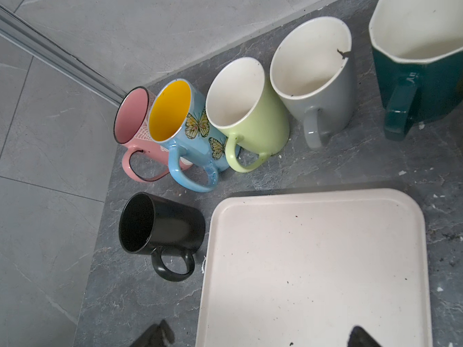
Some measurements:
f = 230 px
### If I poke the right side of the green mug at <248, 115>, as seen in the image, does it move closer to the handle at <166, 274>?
yes

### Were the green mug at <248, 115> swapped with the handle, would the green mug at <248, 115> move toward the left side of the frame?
yes

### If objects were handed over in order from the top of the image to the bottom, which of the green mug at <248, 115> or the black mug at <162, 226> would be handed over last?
the black mug

